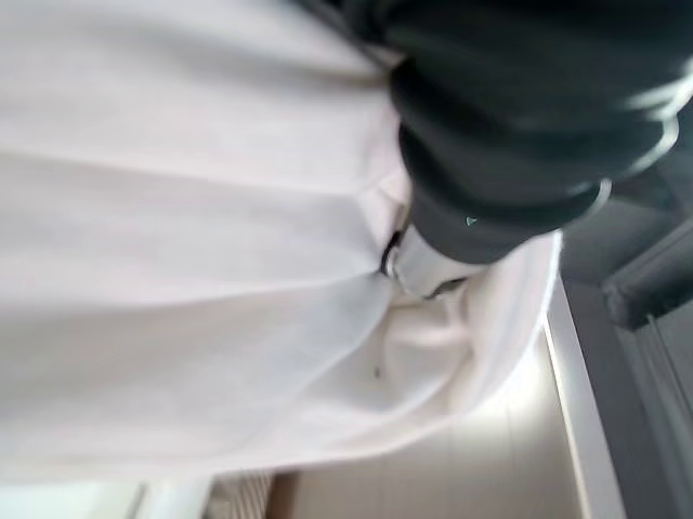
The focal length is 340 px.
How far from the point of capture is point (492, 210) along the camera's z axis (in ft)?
0.35

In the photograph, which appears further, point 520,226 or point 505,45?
point 520,226

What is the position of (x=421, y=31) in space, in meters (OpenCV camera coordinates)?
(0.014, -0.053, 0.073)

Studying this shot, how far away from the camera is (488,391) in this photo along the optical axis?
13.8 centimetres

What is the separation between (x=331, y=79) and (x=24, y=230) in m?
0.10

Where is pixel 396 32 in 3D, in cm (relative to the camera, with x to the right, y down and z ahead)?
(1.0, -5.5, 7.6)

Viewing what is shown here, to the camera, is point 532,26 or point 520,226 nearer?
point 532,26

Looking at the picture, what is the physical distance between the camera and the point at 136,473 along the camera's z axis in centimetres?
12.9

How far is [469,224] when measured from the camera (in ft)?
0.36

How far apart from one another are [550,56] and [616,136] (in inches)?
1.12

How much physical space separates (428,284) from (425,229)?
29mm

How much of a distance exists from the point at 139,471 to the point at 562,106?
0.578 ft

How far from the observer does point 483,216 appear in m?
0.11

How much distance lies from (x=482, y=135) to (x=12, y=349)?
15.5 cm

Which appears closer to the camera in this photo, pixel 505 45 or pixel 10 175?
pixel 505 45

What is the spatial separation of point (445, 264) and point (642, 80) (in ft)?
0.26

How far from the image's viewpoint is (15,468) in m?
0.12

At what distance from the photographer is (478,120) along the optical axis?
8.4 cm

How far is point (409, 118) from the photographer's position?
92 millimetres

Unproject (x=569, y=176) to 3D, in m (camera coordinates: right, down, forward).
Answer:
(0.054, -0.026, 0.085)

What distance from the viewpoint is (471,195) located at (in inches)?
4.08
